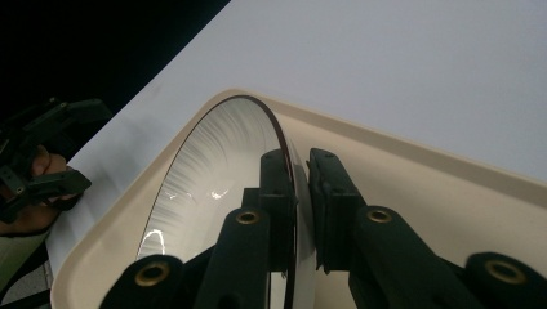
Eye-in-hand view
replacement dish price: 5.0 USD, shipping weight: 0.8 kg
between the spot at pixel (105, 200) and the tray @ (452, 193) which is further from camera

the spot at pixel (105, 200)

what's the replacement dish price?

5.0 USD

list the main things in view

gripper jaws, white dish, beige tray, white table, part of a hand, another black gripper-like device

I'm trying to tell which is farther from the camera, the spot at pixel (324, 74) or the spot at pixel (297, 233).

the spot at pixel (324, 74)

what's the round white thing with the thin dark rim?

a plate or shallow bowl

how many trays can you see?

There is one tray.

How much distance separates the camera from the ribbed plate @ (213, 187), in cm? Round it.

about 18 centimeters

